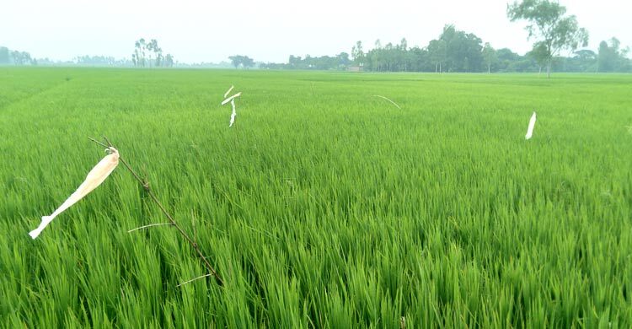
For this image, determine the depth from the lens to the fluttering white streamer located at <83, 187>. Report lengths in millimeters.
1439 mm from the camera.
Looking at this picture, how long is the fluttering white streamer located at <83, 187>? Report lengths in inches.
My estimate is 16.4 in.
